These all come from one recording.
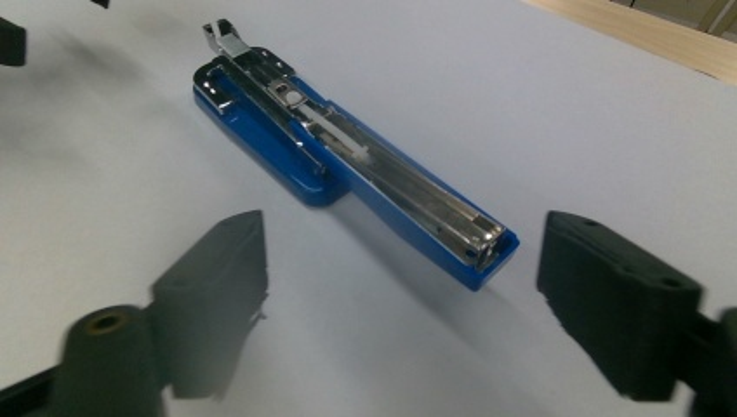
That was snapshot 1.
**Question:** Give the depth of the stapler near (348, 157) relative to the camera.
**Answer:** 0.164 m.

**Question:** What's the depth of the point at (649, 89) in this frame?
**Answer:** 0.236 m.

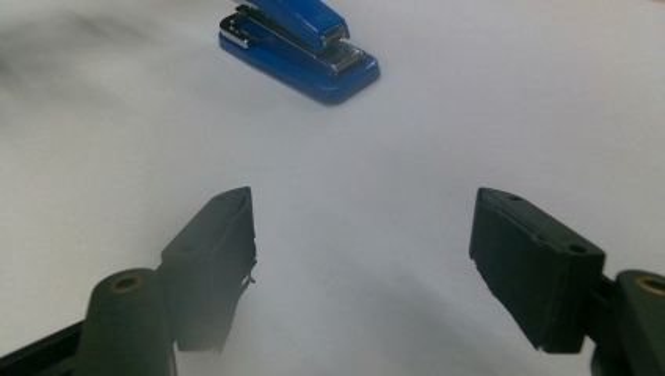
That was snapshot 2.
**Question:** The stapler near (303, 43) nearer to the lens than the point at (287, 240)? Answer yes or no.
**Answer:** No.

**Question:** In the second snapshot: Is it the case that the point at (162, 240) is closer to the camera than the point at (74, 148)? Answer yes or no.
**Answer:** Yes.

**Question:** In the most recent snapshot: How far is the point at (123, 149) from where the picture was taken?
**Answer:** 0.200 m.

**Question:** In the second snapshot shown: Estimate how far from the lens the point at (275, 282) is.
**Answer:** 0.140 m.

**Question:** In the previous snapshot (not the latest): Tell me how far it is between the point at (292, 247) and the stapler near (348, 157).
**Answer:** 0.049 m.

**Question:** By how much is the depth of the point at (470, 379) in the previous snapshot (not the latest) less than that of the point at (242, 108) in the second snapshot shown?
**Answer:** 0.077 m.

